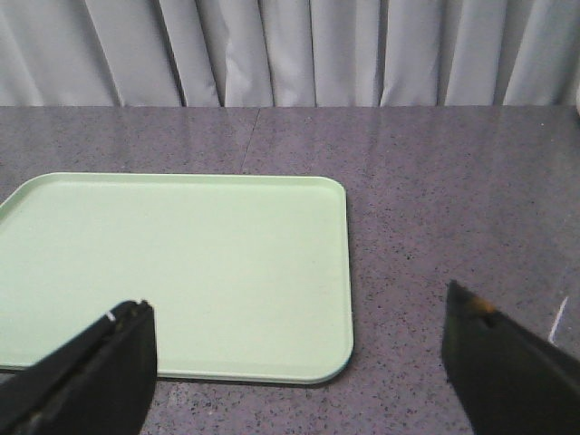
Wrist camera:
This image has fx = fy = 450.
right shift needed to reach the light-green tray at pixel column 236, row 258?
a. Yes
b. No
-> b. No
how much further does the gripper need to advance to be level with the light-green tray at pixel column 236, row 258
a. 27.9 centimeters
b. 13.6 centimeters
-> a. 27.9 centimeters
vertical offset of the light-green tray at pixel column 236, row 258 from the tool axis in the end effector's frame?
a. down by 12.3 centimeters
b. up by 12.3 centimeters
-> a. down by 12.3 centimeters
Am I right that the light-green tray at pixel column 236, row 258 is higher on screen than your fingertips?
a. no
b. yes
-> b. yes
